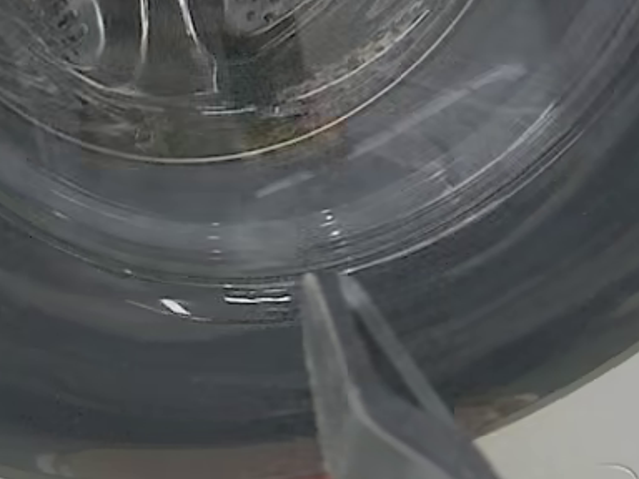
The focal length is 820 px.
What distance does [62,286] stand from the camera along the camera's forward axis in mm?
315

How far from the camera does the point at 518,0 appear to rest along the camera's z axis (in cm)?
35.6

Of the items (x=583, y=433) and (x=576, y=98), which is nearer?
(x=576, y=98)

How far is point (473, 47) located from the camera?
36.3 centimetres

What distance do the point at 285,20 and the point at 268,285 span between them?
0.358 ft

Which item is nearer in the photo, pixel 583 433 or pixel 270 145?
pixel 270 145

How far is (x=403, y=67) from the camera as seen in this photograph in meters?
0.362

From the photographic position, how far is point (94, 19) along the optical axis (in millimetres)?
302

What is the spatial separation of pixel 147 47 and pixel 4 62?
57mm

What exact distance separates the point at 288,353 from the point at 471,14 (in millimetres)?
160

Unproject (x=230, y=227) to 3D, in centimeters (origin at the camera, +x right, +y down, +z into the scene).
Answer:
(-3.8, -0.6, 34.8)

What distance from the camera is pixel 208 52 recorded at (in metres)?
0.330

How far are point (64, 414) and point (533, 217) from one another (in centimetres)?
21.9

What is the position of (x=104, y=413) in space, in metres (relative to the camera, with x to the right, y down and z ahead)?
(-0.090, 0.073, 0.331)

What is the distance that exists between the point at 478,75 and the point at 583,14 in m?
0.044

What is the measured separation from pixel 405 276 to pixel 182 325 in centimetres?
10.0

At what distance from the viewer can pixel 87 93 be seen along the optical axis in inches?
12.32

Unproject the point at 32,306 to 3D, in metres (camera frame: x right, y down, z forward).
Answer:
(-0.113, 0.027, 0.310)

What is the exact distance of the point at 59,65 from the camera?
303 millimetres

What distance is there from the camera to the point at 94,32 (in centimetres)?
30.4
